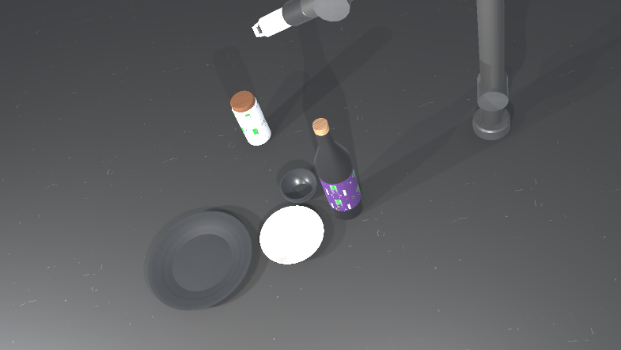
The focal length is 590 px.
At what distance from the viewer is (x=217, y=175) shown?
1.511 m

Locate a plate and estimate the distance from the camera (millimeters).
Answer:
[291,234], 1357 millimeters

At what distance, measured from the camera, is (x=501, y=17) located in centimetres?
111.3

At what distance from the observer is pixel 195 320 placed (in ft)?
4.244

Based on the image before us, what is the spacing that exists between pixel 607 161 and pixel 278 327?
79.5 cm

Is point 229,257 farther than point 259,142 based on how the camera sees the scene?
No

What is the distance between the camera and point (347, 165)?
120.8 cm

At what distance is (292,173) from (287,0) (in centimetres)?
68.3

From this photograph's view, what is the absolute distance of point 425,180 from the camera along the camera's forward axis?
1.361m

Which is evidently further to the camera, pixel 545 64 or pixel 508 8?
pixel 508 8

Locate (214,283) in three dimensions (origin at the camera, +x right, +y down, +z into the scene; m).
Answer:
(-0.215, 0.244, 1.330)

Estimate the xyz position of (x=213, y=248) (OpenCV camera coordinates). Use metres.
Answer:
(-0.225, 0.171, 1.384)

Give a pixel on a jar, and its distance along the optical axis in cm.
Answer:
[250, 118], 144.5 cm

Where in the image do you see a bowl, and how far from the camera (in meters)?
(298, 185), 1.430 meters

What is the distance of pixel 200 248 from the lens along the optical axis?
1.393 meters

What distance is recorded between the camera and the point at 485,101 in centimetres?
128.4

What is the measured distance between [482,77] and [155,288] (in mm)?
855

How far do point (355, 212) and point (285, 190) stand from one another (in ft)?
0.611

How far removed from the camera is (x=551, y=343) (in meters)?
1.098

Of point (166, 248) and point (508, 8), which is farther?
point (508, 8)
